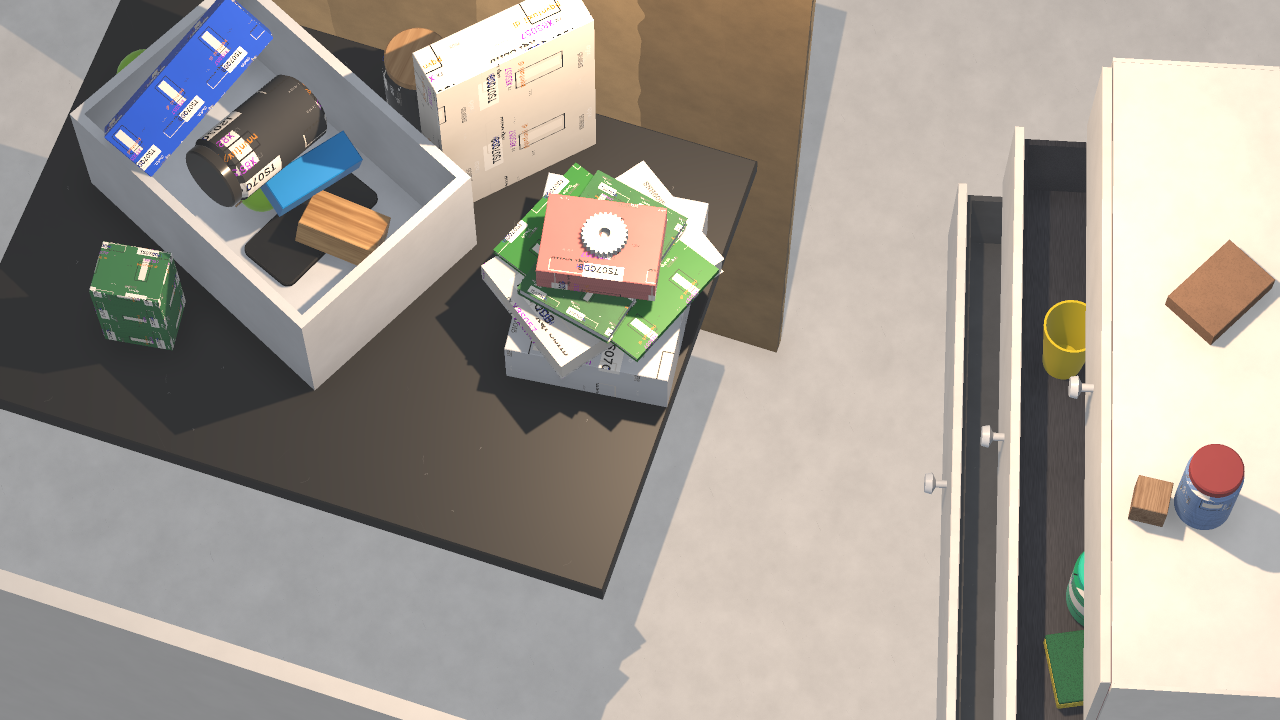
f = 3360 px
[request] How far off is the spot at [194, 85] from whoever took this picture, in feet? Just the number.
[reply] 12.3
[request] How far away from the viewer does the jar seen at [256, 140] sit, in feet? Just the number.
[reply] 12.3
[request] How far is the box seen at [137, 295] from where the picture was taken, in feet? Just the number.
[reply] 12.2
[request] What distance is the spot at [426, 259] from the camera at, in feet? Just the number.
[reply] 12.5
[request] The box seen at [137, 295] is how far from the jar seen at [256, 140], in feet? Just the number.
[reply] 0.7
[request] Give me the range from the camera to the spot at [182, 179]. Give it in feet. Just the number.
[reply] 12.9
